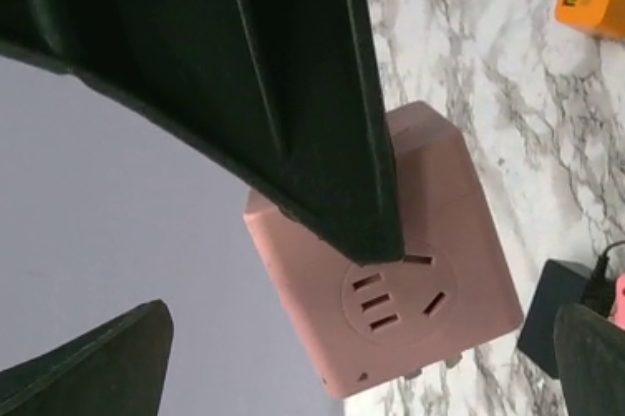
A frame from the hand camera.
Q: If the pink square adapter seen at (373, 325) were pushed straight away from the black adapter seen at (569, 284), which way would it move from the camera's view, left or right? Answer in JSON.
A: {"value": "left"}
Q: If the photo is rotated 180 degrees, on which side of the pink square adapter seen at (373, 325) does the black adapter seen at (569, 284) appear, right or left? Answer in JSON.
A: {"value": "left"}
